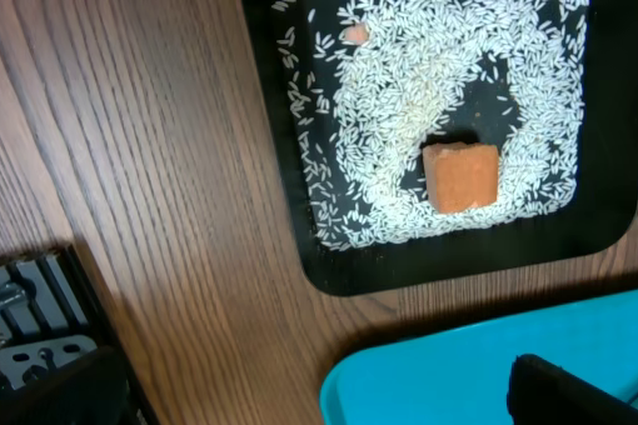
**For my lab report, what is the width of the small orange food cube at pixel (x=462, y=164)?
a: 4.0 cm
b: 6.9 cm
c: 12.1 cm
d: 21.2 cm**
a

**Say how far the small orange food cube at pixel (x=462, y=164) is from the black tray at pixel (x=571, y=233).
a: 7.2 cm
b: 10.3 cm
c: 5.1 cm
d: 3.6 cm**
b

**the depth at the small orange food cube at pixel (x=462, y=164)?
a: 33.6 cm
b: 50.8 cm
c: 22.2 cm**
c

